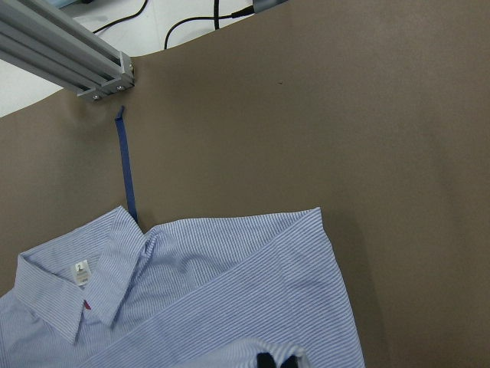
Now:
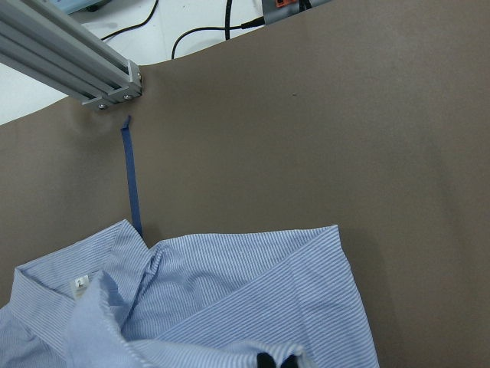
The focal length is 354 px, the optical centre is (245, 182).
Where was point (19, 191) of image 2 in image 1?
[20, 181]
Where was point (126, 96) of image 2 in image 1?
[119, 87]
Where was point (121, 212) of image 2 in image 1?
[117, 199]
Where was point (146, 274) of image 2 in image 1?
[141, 257]
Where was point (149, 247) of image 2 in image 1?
[144, 232]
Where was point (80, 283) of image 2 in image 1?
[80, 267]
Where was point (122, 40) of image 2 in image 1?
[117, 31]
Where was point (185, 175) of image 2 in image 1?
[177, 163]
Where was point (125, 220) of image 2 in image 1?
[120, 206]
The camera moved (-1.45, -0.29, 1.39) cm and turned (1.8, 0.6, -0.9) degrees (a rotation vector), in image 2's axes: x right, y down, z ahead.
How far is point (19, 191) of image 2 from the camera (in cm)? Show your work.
Match in image 1: (20, 181)
Lens distortion: small
Without the rotation = (20, 181) rotated by (-1.8, -0.6, 0.9) degrees = (15, 189)
Shift in x = 15 − 19 = -4 px, too small to triangulate
Estimated depth ≈ 42.2 cm
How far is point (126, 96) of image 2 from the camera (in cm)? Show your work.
Match in image 1: (119, 87)
Lens distortion: small
Without the rotation = (119, 87) rotated by (-1.8, -0.6, 0.9) degrees = (117, 97)
Shift in x = 117 − 126 = -9 px, too small to triangulate
Estimated depth ≈ 37.6 cm
